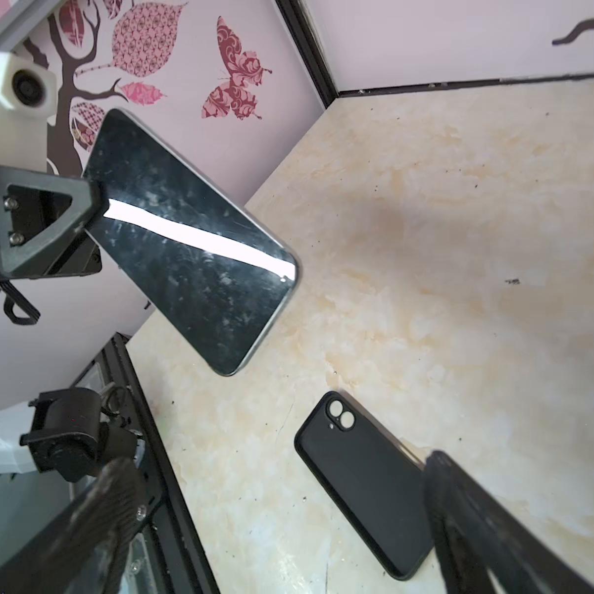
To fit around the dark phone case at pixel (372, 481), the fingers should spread 0.08 meters.
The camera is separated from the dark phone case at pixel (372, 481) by 0.31 meters.
